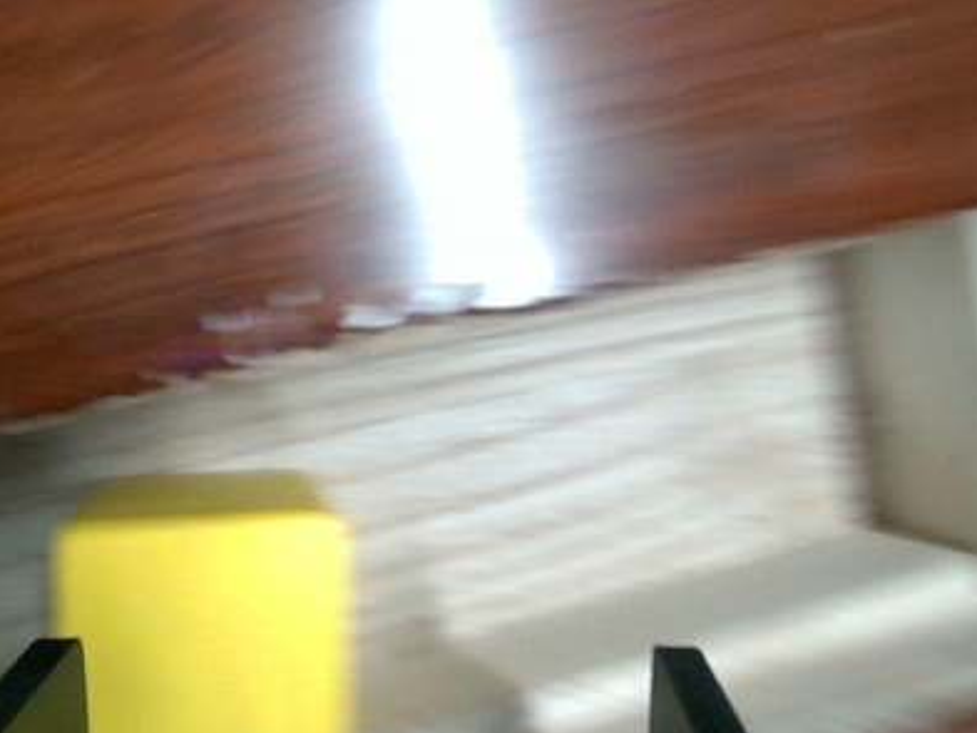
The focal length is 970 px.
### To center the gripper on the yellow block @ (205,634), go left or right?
left

